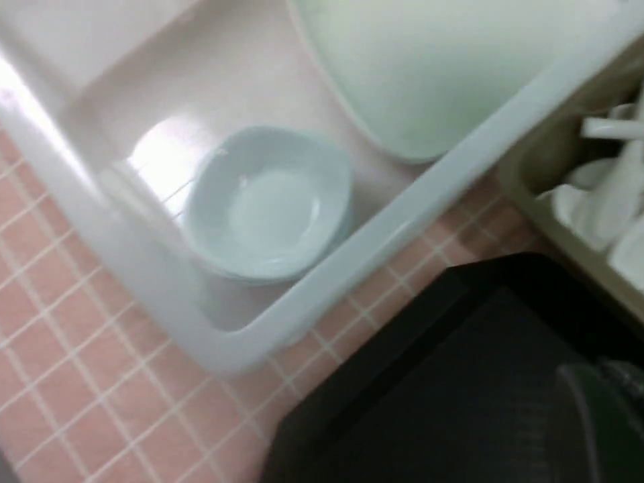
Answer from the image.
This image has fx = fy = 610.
Q1. Can you measure the spot at (91, 317) to the spot at (258, 182), in centimetres?
A1. 17.8

Q2. Can you measure the spot at (335, 254) to the spot at (23, 74), in centimetres?
A2. 26.8

Q3. Can you measure the spot at (140, 55) to the spot at (78, 99), in centimetres?
A3. 7.0

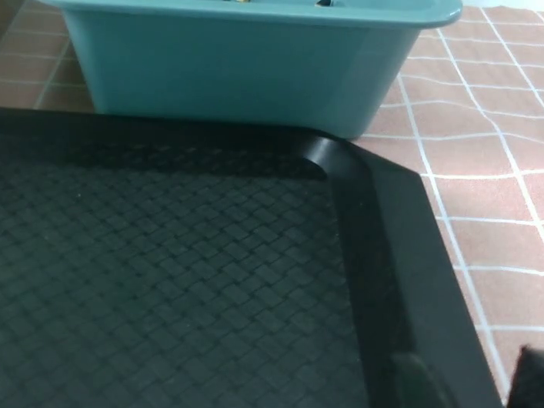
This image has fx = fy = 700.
Q4. Can you measure the spot at (21, 214) to the spot at (68, 348), in centimetres?
A4. 9.2

Q5. Can you measure the spot at (265, 407) to the spot at (311, 222), in centimetres?
A5. 11.4

Q6. Can you measure the spot at (81, 85) to the spot at (268, 273), in centimetres?
A6. 20.9

